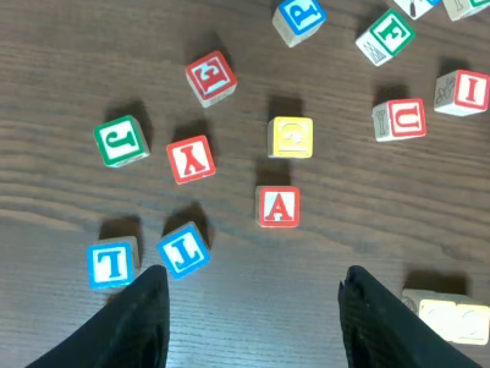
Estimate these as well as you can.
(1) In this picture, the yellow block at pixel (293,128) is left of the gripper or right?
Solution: From what I can see, right.
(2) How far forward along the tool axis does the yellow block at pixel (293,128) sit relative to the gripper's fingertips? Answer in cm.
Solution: Roughly 20.9 cm ahead of the tips.
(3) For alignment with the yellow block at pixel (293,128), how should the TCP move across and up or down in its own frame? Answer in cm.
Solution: You'd move 3.2 cm right and 4.8 cm down.
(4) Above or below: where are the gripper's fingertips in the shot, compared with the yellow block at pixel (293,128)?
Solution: The gripper's fingertips appear below the yellow block at pixel (293,128) in the shot.
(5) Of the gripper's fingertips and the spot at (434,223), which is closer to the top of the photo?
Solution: The spot at (434,223) is closer to the top edge than the gripper's fingertips.
